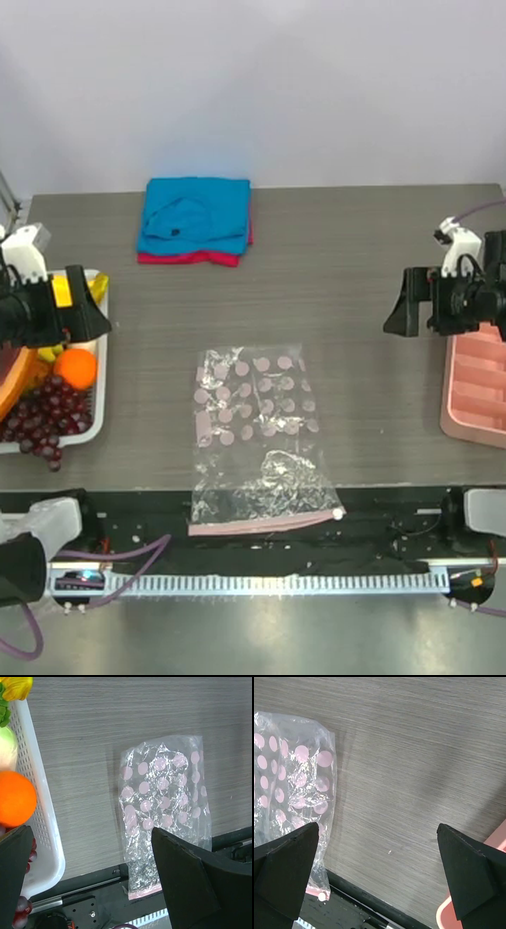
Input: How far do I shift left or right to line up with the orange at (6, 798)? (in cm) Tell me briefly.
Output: About 10.6 cm left.
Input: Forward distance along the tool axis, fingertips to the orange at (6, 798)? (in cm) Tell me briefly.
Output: About 8.6 cm along the axis.
